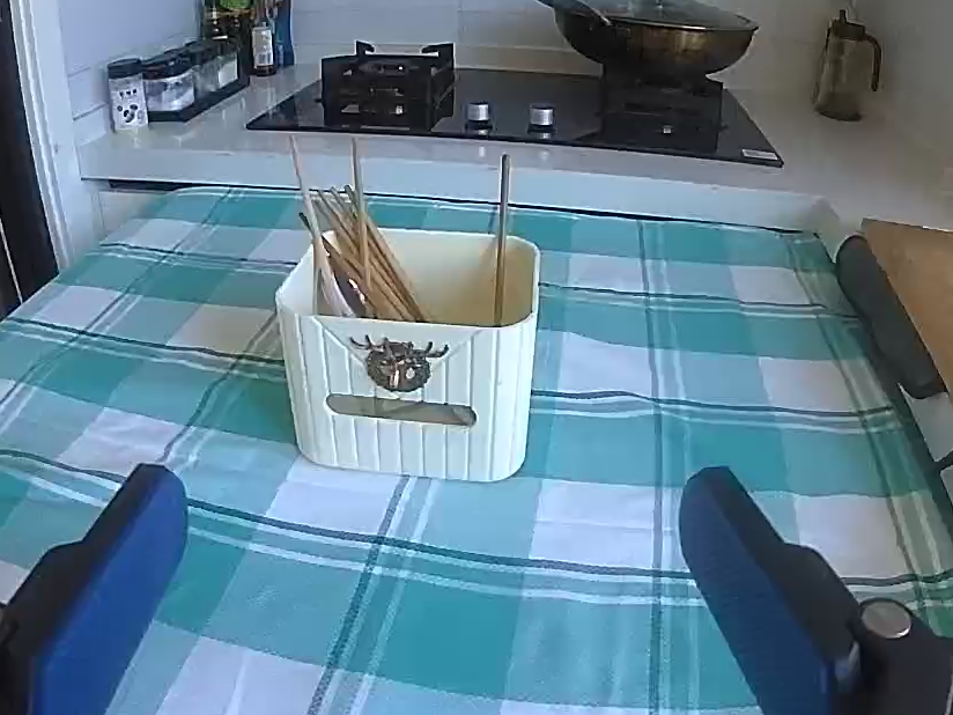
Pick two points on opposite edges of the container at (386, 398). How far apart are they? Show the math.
Actual span ≈ 15.7 cm
Edges: (282, 343), (534, 361)
Apparent span = √((534 − 282)² + (361 − 343)²) = 253 px
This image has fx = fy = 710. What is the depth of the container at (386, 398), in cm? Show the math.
Depth = focal length × actual span ÷ apparent span = 710 × 15.7 ÷ 253 = 44.1 cm
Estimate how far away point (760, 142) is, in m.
0.932
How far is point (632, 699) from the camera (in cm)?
31.4
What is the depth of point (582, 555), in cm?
40.7
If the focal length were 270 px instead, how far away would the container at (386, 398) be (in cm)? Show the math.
Depth = focal length × actual span ÷ apparent span = 270 × 15.7 ÷ 253 = 16.8 cm
